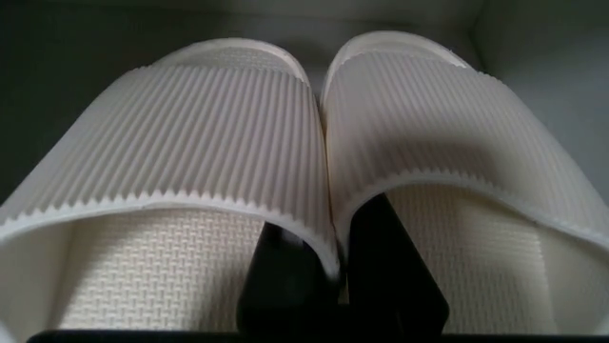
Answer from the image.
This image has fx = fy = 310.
What's the depth to the spot at (x=324, y=55) in cm? Tell me briefly. -> 25.2 centimetres from the camera.
If you measured straight from the spot at (x=396, y=15) to the spot at (x=378, y=16) with a ruler, what would you get in cm? Tell me briefly. -> Around 1.5 centimetres, point to point.
How far away does the spot at (x=432, y=19) sit from the point where this was shot in cm? Tell me briefly. -> Somewhere near 25.6 centimetres.
I'd like the distance from the camera to the spot at (x=473, y=25). Report lengths in cm. Tell me briefly. -> About 25.1 centimetres.
